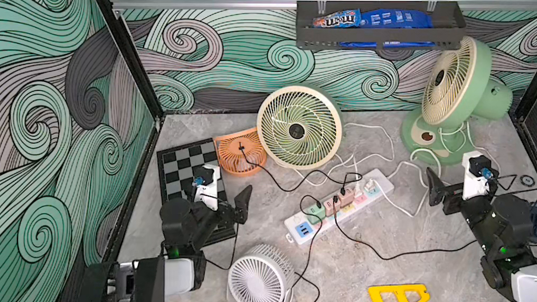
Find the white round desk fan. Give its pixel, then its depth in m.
(258, 282), 0.787 m
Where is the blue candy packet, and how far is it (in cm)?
(380, 17), 93.4 cm
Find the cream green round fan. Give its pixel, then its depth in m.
(300, 128), 1.003 m
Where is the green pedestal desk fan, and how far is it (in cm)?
(459, 85), 88.5 cm
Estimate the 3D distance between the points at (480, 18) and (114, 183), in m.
1.077
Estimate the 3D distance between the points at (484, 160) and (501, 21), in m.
0.517
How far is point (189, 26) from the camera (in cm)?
104.5
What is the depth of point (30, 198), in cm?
74.2
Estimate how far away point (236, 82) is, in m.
1.223
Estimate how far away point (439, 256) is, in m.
0.924
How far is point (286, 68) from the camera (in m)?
1.157
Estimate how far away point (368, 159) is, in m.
1.087
